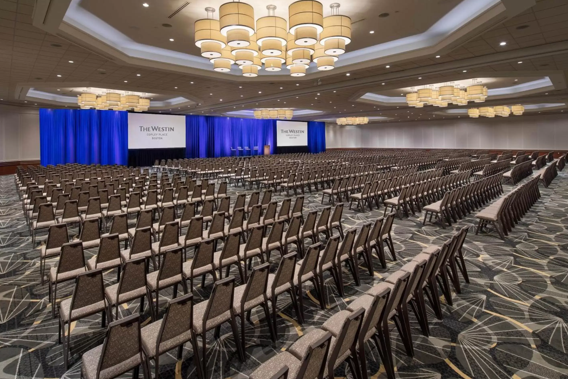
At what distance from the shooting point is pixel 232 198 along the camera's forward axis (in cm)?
1100

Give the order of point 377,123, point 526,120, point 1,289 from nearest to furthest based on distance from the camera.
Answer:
point 1,289 → point 526,120 → point 377,123

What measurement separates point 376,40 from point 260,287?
28.3 feet

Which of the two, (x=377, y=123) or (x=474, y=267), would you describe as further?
(x=377, y=123)

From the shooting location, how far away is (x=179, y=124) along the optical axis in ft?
82.5

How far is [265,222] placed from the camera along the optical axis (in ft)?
20.1

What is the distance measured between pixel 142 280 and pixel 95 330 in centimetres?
71

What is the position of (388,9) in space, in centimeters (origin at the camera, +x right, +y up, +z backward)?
(228, 393, -715)

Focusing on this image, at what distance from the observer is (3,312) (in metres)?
3.71

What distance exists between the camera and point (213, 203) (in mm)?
8434

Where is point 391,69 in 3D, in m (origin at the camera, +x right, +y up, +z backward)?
(3.53, 3.95, -10.68)

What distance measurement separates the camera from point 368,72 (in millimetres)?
11233

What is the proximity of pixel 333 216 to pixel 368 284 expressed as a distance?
1710 millimetres

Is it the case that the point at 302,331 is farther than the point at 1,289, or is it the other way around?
the point at 1,289

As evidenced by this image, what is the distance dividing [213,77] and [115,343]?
1101 centimetres

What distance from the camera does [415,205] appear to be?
9.88 metres

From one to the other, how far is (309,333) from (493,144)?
34245 millimetres

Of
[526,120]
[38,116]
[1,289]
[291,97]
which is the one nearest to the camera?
[1,289]

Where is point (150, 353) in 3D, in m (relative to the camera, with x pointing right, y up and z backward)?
(-0.98, -1.20, -2.38)

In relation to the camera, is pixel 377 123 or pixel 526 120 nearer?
pixel 526 120

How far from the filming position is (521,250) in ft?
19.1

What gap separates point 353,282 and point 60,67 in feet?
34.2

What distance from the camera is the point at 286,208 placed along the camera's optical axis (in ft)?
21.5
